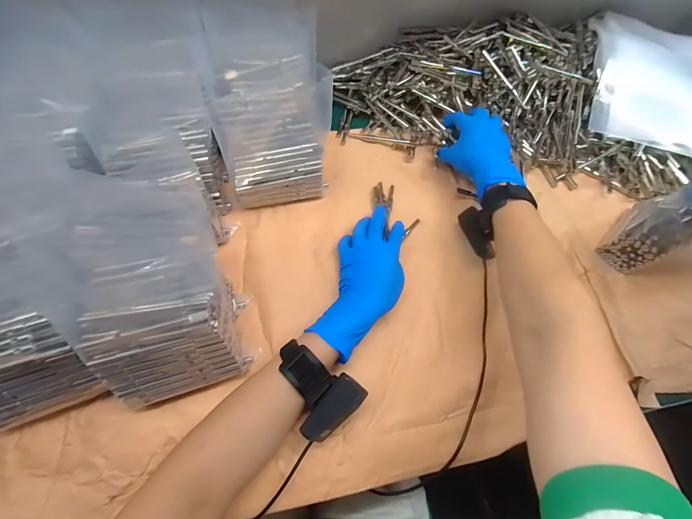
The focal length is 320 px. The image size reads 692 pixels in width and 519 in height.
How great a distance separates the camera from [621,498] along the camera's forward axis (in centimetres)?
17.3

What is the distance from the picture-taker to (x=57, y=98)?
1.198ft

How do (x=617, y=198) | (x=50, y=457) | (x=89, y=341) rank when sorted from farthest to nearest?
(x=617, y=198), (x=50, y=457), (x=89, y=341)

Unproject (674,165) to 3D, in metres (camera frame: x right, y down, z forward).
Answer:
(0.527, -0.151, 0.515)

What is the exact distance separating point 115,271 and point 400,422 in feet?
1.101

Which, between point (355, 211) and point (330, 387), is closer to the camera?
point (330, 387)

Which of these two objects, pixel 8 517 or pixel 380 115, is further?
pixel 380 115

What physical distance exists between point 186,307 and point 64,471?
20.9 centimetres

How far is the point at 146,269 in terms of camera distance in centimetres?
31.5

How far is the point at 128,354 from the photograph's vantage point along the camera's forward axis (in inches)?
11.38

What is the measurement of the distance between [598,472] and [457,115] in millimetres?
443

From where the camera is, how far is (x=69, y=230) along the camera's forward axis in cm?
31.7

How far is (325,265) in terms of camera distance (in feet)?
1.406

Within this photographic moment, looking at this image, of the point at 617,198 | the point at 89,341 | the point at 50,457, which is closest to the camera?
the point at 89,341

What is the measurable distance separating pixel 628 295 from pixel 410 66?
0.469 metres

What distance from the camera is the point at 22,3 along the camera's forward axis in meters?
0.361

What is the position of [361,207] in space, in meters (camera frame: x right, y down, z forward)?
(0.023, -0.076, 0.469)

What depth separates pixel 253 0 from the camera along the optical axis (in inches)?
16.93

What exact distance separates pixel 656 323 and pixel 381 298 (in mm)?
365

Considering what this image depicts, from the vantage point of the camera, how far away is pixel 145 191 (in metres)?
0.335

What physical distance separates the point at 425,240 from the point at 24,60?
52.6 centimetres

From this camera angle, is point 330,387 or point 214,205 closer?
point 330,387

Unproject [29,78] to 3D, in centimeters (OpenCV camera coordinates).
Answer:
(-36.1, -20.7, 36.6)
